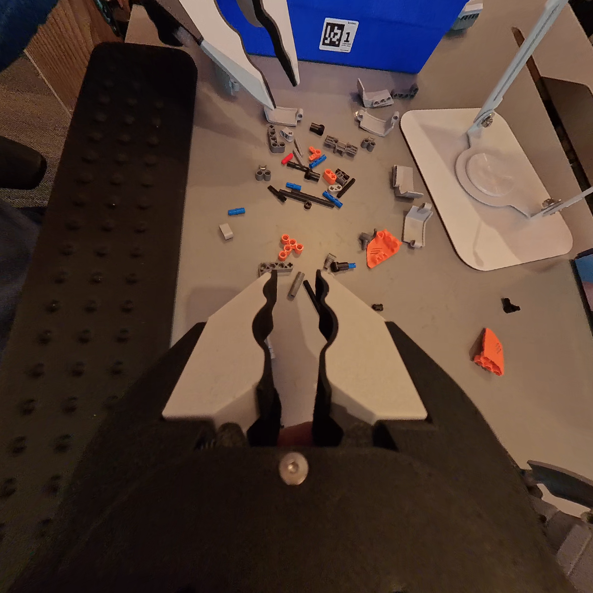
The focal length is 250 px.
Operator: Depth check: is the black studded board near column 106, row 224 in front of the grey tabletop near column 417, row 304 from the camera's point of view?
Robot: yes
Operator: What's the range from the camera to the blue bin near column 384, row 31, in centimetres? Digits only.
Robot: 29.6
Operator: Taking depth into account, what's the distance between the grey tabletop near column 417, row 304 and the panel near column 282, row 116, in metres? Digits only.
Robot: 0.255
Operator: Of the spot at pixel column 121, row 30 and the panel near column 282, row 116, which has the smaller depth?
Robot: panel near column 282, row 116
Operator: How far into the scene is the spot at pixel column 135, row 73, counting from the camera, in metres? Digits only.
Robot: 0.244
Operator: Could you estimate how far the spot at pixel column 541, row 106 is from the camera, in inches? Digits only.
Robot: 14.8
